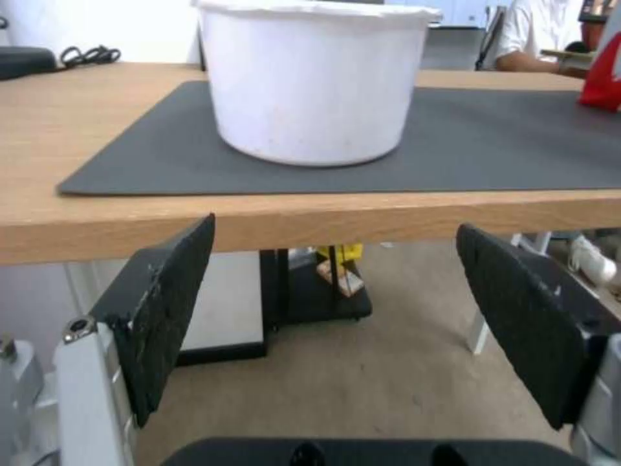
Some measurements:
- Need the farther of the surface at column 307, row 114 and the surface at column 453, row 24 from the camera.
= surface at column 453, row 24
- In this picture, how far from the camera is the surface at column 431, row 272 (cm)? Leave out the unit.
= 157.8
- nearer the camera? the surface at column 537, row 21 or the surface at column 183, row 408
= surface at column 183, row 408
